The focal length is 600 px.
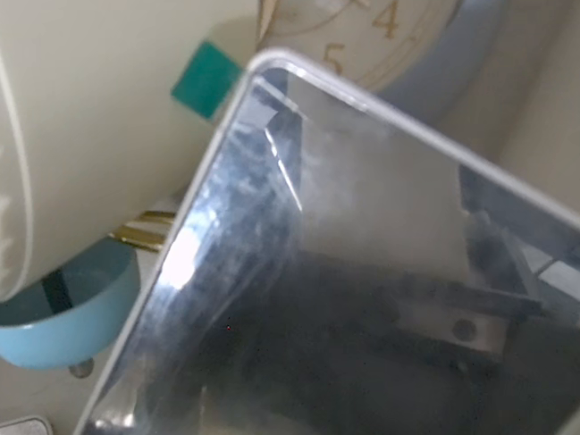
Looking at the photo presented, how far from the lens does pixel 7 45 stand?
0.189 ft

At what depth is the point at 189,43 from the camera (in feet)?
0.243

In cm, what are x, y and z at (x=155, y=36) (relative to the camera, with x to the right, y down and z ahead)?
(-1.6, -2.0, 7.1)

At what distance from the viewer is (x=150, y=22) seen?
0.070 m

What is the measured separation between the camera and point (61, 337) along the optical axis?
0.323ft

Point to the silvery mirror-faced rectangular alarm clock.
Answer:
[330,403]

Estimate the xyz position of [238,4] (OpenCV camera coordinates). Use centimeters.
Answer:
(-0.7, -2.5, 7.8)

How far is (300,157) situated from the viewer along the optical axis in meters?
0.065

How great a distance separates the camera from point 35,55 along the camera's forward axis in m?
0.060

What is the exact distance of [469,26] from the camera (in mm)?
123

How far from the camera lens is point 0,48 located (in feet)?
0.187
